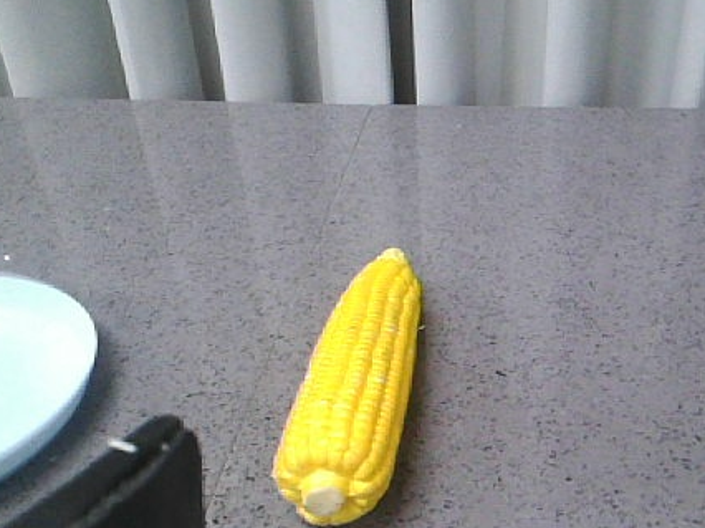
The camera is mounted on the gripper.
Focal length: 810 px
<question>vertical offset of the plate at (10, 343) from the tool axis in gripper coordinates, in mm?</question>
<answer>down 132</answer>
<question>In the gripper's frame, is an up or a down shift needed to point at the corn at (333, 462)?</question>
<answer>down</answer>
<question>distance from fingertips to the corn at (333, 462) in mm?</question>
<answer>210</answer>
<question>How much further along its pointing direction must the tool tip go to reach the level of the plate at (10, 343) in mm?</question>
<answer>294</answer>
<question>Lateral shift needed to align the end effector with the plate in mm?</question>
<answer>left 239</answer>
